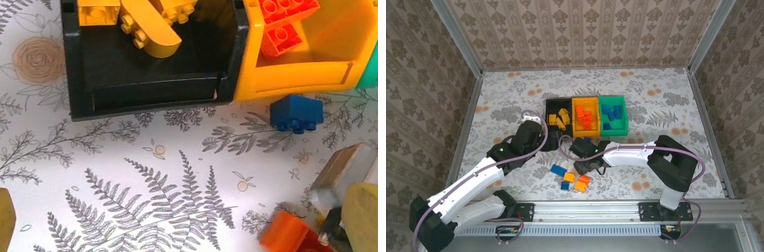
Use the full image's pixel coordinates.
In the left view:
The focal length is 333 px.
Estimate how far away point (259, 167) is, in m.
0.276
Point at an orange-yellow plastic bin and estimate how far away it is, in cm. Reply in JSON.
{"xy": [296, 76], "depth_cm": 26.5}
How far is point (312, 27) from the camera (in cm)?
32.1
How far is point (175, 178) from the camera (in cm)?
25.5
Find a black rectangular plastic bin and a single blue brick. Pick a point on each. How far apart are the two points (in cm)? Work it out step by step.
Black rectangular plastic bin: pixel (152, 101), depth ≈ 23.5 cm
Single blue brick: pixel (296, 112), depth ≈ 26.6 cm
Gap in the image plane ≈ 11.5 cm
Depth gap = 26.6 - 23.5 = 3.1 cm
Total distance = √(gap in the image plane² + depth gap²) = √(11.5² + 3.1²) = 11.9 cm
